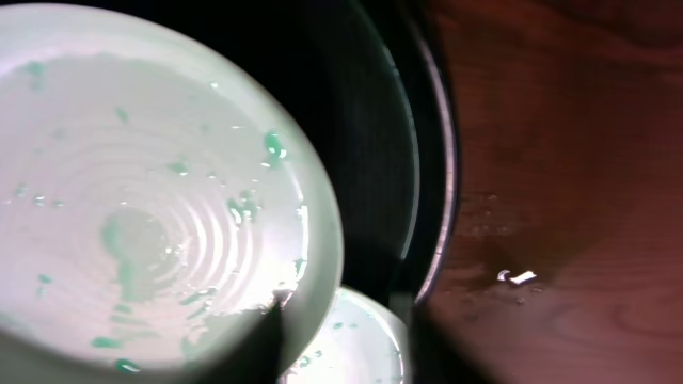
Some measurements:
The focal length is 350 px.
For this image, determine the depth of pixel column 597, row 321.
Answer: Roughly 30.8 cm.
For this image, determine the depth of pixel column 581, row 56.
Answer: Roughly 19.1 cm.
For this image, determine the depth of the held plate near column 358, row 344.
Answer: Roughly 21.7 cm.
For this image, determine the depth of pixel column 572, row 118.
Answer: Roughly 20.7 cm.
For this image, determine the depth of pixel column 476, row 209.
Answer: Roughly 22.2 cm.
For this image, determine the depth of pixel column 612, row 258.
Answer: Roughly 27.4 cm.
